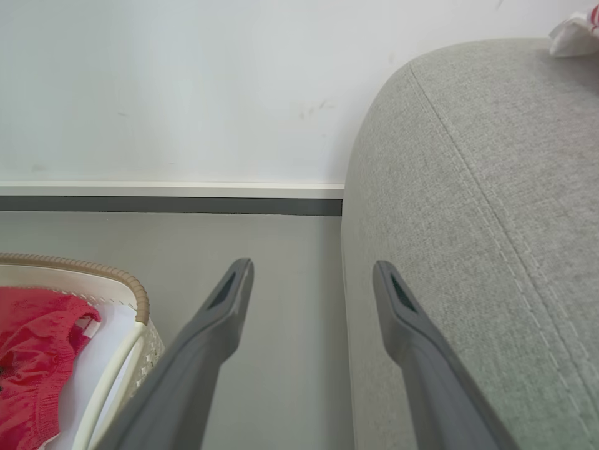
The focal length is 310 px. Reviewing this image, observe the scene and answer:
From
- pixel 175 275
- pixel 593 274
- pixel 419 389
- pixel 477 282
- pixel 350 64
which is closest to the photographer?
pixel 419 389

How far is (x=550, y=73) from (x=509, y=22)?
26.8cm

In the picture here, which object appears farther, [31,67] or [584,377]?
[31,67]

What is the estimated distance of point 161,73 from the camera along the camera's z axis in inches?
17.19

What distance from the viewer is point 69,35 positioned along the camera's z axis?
0.406 meters

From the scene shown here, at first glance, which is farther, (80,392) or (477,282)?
(80,392)

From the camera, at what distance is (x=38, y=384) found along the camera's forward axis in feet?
0.917

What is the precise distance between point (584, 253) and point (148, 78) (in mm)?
509

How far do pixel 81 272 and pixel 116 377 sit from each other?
130 millimetres

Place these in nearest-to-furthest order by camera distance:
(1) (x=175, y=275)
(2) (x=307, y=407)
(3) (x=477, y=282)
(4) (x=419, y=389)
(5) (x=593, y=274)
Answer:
(4) (x=419, y=389) < (5) (x=593, y=274) < (3) (x=477, y=282) < (2) (x=307, y=407) < (1) (x=175, y=275)

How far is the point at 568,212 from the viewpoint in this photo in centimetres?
11.1

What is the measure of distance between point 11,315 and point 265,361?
277 mm

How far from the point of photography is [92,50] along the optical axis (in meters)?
0.419

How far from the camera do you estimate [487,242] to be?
0.398 ft

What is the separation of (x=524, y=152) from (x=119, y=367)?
1.065 feet

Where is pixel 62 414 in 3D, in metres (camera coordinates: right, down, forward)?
(-0.230, 0.182, 0.282)

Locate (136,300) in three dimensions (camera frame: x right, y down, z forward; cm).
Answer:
(-15.7, 7.3, 29.5)

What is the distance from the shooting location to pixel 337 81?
43.4 centimetres

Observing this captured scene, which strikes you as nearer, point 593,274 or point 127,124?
point 593,274

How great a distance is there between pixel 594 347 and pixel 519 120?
0.122m

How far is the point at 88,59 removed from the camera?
1.398 ft

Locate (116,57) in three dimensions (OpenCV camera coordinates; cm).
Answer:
(-24.3, -22.2, 42.3)

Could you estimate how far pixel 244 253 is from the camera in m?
0.527
